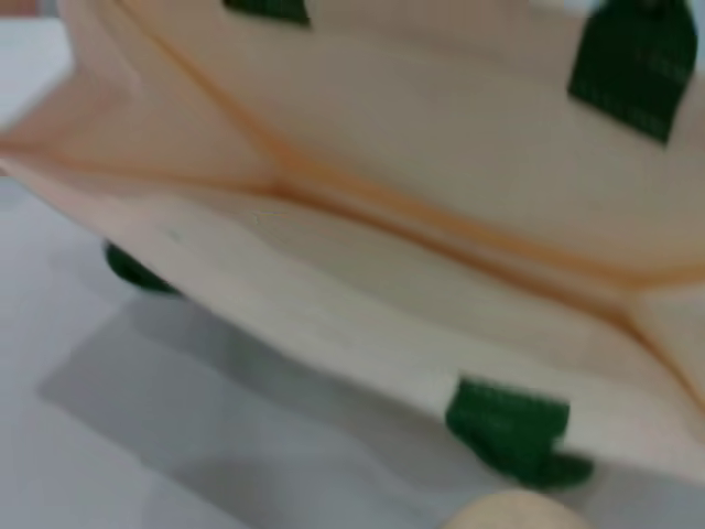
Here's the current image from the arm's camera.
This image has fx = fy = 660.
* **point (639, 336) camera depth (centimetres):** 34.6
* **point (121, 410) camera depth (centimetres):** 33.9
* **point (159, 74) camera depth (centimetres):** 34.0
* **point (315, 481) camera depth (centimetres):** 32.0
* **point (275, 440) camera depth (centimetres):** 33.5
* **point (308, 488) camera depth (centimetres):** 31.7
